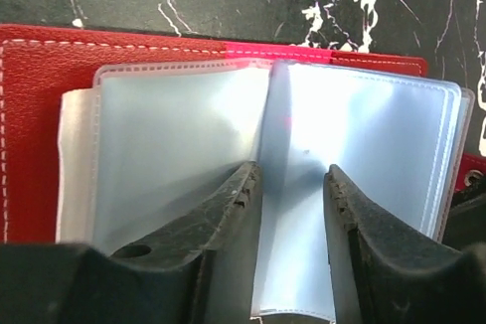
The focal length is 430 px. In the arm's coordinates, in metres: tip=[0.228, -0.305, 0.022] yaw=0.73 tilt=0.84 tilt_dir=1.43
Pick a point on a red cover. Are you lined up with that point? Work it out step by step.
Red cover: pixel (42, 62)
Where the gripper would land, going straight down: (289, 172)
Offset right in the picture ≈ -0.066 m
Offset up in the picture ≈ 0.048 m
Picture right, in the arm's axes = (cos(yaw), sin(yaw)) = (cos(0.73), sin(0.73)) = (0.745, 0.667)
Picture up, in the arm's axes = (-sin(yaw), cos(yaw)) = (-0.667, 0.745)
Move = offset right × picture right + offset up × picture up = -0.066 × (0.745, 0.667) + 0.048 × (-0.667, 0.745) = (-0.081, -0.008) m
Target = tip + move = (0.228, -0.305) + (-0.081, -0.008) = (0.147, -0.313) m
Length of the move = √((-0.081)² + (-0.008)²) = 0.081 m
Lined up (within 0.02 m)? 0.081 ≥ 0.02, so no
